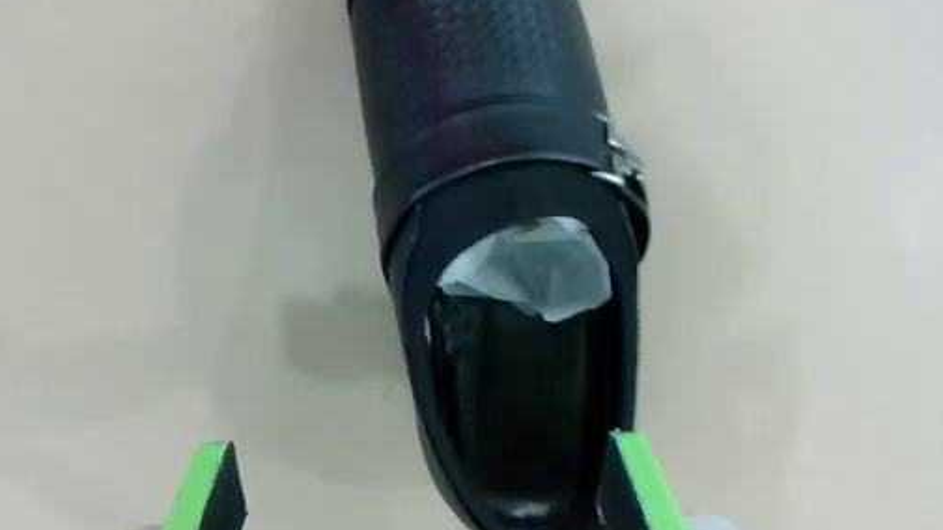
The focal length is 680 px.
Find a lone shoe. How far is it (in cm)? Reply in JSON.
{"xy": [505, 172], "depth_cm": 17.5}
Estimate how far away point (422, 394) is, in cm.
18.3
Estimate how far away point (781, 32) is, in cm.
25.8
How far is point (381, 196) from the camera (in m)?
0.193
